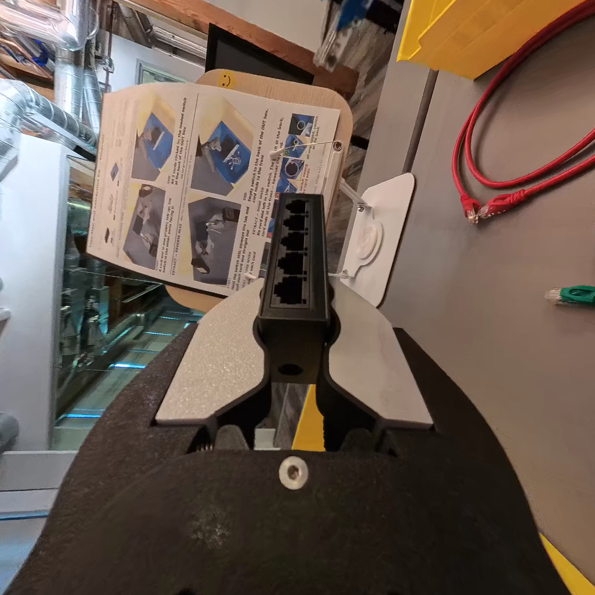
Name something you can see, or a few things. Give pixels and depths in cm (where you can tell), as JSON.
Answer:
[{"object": "blurred blue plug", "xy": [341, 29], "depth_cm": 8.4}, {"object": "black switch", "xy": [294, 257], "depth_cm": 10.3}, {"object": "red cord", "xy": [469, 148]}, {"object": "instruction sheet", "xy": [209, 180], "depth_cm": 36.4}]

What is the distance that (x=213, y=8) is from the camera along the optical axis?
212.8 cm

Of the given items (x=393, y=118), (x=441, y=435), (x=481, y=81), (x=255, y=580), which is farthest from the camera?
(x=393, y=118)

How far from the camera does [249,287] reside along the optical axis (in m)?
0.116

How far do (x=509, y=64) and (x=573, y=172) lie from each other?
155mm

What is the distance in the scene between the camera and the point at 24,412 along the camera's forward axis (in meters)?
2.401

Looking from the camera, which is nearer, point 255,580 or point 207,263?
point 255,580

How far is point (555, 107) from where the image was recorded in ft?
0.729

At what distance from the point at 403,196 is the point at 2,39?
3646 mm

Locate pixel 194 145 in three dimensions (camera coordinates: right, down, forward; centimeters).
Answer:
(-14.9, -21.9, 36.0)

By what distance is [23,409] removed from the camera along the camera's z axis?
2393mm

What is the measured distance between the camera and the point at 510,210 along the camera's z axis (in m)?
0.244

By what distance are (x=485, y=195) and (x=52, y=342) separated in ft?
10.823

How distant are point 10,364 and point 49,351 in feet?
1.084

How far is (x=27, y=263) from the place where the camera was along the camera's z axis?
2.174 meters

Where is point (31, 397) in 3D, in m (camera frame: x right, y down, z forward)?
(-2.545, 0.960, 2.390)

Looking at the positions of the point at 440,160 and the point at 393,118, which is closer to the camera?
the point at 440,160

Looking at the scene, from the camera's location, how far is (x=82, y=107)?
2614mm
